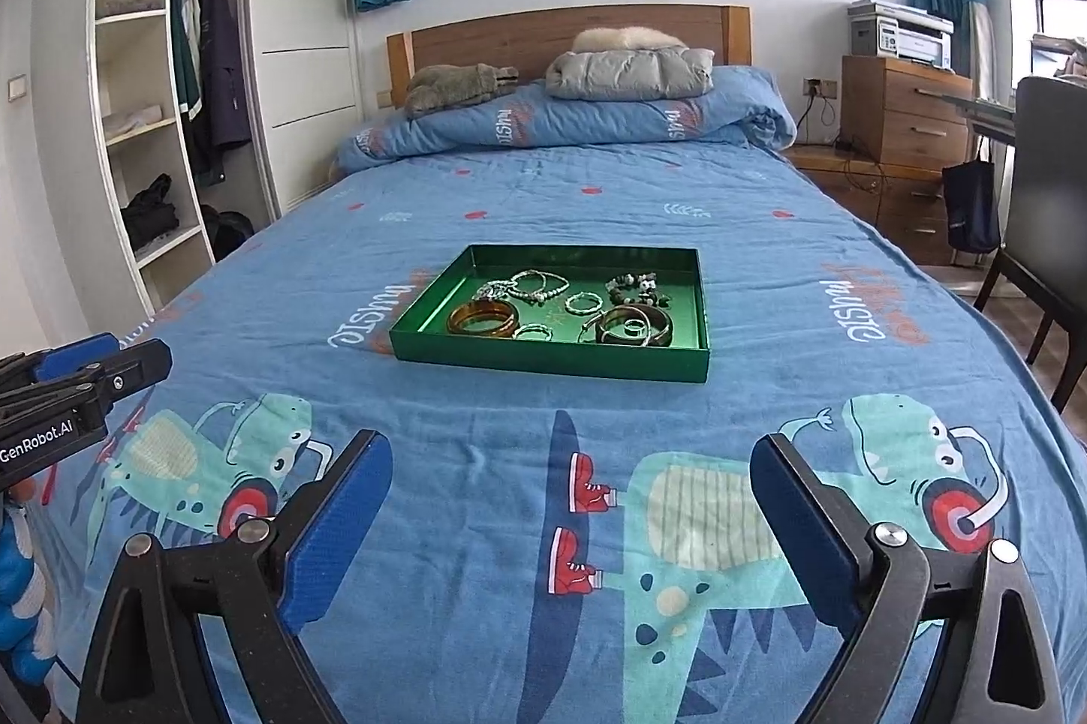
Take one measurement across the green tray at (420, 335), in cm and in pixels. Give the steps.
Physical size: about 31.1 cm
Edge pixels: (413, 302), (704, 316)
Apparent size = sqrt((704 - 413)^2 + (316 - 302)^2) = 291 px
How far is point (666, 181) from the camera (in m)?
0.99
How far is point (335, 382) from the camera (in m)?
0.41
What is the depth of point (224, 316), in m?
0.57
